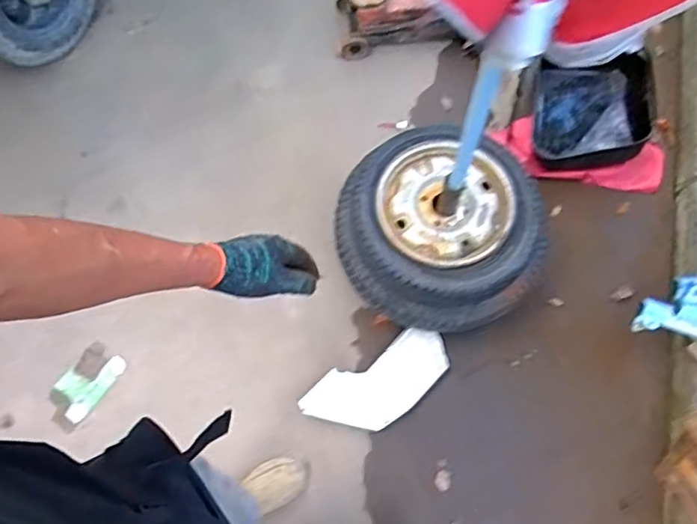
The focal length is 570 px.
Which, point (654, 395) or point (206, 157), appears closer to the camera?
point (654, 395)

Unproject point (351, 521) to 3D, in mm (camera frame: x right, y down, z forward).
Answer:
(8, 639, 1396)

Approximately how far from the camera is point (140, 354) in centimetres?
163.9

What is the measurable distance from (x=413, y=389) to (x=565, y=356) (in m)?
0.429

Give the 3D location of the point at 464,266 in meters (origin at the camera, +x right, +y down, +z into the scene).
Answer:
(0.277, 0.010, 1.350)

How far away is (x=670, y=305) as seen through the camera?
3.945 feet

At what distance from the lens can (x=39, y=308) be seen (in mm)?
496

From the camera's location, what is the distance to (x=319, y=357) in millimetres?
1575

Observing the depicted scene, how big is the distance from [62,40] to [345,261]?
56.89 inches

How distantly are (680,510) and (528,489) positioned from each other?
33.9cm

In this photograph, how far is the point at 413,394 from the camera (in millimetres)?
1516

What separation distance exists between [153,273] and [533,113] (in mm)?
1488

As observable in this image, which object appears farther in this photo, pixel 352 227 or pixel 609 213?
pixel 609 213

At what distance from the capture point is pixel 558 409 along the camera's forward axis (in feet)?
4.879

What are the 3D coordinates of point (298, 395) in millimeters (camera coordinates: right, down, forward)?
(-136, 360, 1526)

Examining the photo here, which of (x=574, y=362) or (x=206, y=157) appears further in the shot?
(x=206, y=157)

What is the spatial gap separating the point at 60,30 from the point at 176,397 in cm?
145.5

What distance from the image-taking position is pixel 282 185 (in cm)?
183.5

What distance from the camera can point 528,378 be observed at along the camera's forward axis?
4.973 ft

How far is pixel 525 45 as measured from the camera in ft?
1.800

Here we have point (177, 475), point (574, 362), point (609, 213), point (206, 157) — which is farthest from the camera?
point (206, 157)

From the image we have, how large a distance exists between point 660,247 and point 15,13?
224.5 centimetres

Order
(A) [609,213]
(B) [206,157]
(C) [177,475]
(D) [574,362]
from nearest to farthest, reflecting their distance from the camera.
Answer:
(C) [177,475] → (D) [574,362] → (A) [609,213] → (B) [206,157]
